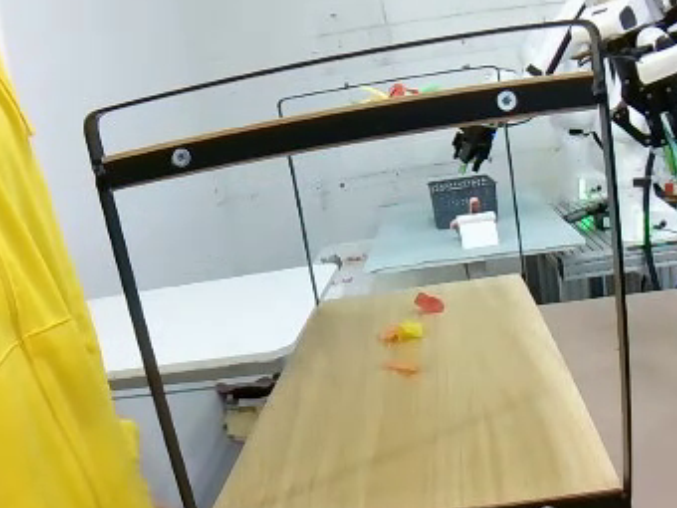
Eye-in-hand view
From where the picture was taken, the spot at pixel (150, 257) is about 8 ft away.
In this image, the depth of the spot at pixel (174, 317) is roughly 4 ft.
Measured from the camera, the spot at pixel (30, 48) is 6 ft away.
The spot at pixel (273, 48) appears at a camera distance of 11 ft.
